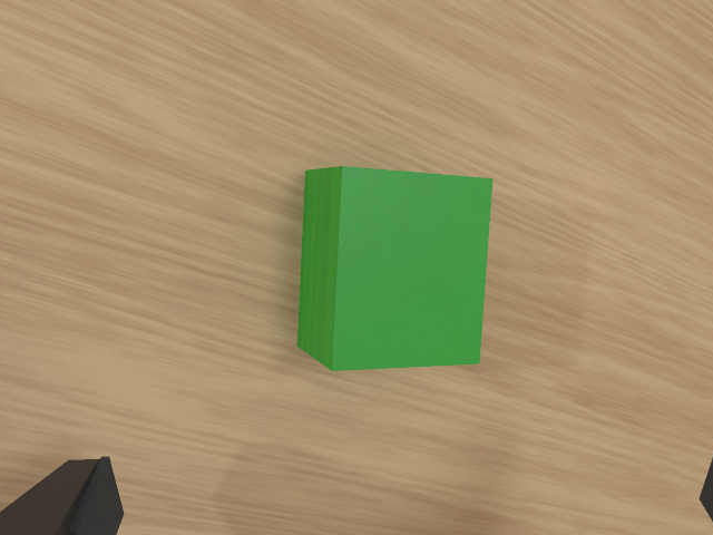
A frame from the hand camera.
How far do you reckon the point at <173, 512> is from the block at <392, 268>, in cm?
About 6.5 centimeters.
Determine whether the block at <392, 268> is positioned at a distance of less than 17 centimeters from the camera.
Yes
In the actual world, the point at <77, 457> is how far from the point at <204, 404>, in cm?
Best guess: 2.4 centimeters.
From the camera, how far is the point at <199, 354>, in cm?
Roughly 12.9 centimeters from the viewpoint.
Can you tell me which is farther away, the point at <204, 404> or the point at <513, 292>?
The farther one is the point at <513, 292>.
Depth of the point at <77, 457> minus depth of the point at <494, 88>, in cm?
My estimate is -2.6 centimeters.
